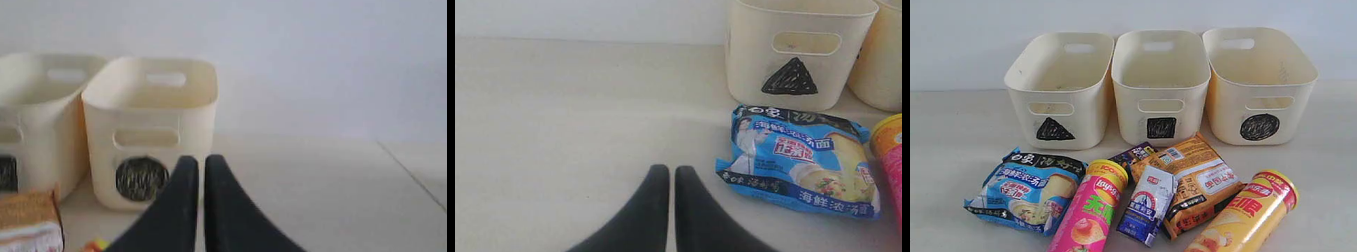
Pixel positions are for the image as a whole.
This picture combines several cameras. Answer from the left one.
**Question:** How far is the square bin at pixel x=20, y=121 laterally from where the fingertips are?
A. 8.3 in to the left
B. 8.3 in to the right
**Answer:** A.

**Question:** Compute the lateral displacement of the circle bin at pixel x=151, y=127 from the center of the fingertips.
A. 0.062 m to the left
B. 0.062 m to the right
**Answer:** A.

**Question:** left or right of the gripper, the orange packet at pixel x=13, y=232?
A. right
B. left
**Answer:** B.

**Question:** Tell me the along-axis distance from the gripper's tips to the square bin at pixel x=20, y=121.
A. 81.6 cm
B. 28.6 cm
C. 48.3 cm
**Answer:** B.

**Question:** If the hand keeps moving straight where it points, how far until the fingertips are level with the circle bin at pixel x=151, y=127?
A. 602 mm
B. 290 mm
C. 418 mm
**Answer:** B.

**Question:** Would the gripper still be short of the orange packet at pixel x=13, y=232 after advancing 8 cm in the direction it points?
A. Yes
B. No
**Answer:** A.

